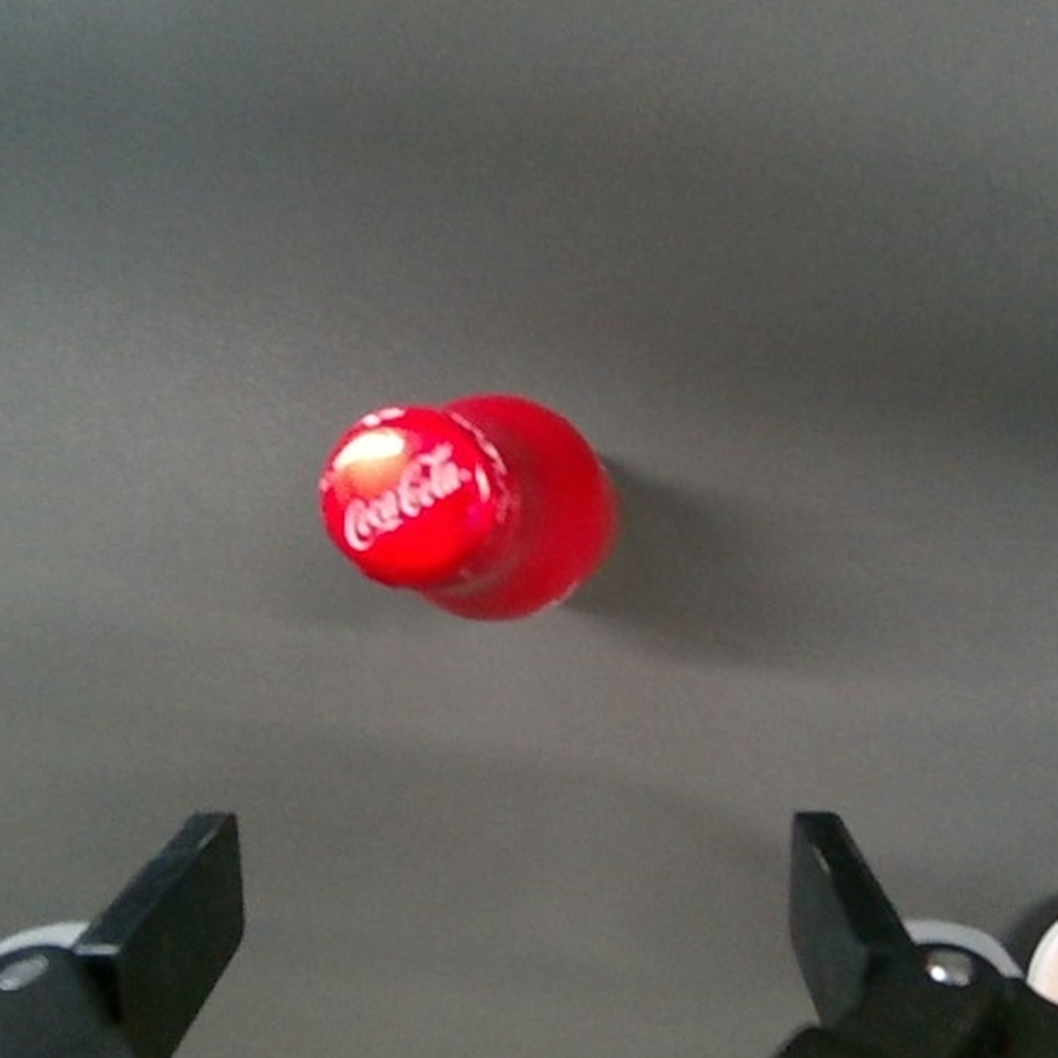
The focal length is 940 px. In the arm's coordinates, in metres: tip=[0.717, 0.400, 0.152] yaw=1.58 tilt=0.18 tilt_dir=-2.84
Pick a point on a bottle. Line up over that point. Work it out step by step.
Bottle: pixel (474, 501)
Where the gripper would land: (563, 688)
Offset right in the image: about -0.002 m
Offset up in the image: about 0.054 m
Image right, in the arm's axes = (cos(yaw), sin(yaw)) = (cos(1.58), sin(1.58)) = (-0.009, 1.000)
Image up, in the arm's axes = (-sin(yaw), cos(yaw)) = (-1.000, -0.009)
Move = offset right * image right + offset up * image up = -0.002 * (-0.009, 1.000) + 0.054 * (-1.000, -0.009) = (-0.054, -0.002) m
Goal = tip + move = (0.717, 0.400) + (-0.054, -0.002) = (0.663, 0.398) m
Distance to move = sqrt((-0.054)^2 + (-0.002)^2) = 0.054 m
Lined up before the move (within 0.02 m)? 0.054 >= 0.02, so no
